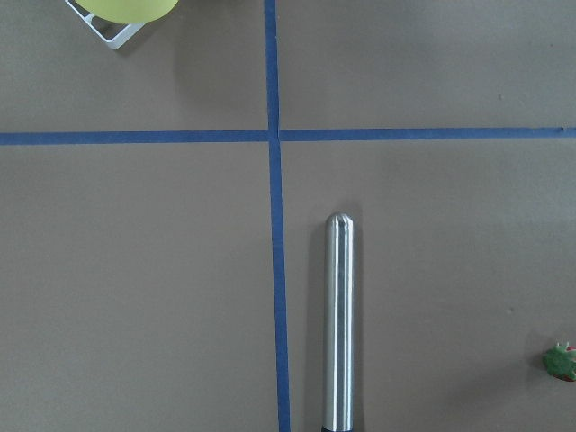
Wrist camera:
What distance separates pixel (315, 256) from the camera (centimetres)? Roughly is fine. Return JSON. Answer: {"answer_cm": 35}
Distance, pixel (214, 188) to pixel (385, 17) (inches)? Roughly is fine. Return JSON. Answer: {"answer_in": 8}
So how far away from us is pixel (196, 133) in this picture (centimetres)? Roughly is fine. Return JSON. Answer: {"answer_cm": 34}
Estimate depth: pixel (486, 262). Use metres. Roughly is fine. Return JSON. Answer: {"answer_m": 0.37}
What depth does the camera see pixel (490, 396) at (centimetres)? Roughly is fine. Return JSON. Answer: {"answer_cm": 37}
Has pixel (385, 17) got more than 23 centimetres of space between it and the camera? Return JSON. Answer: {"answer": true}
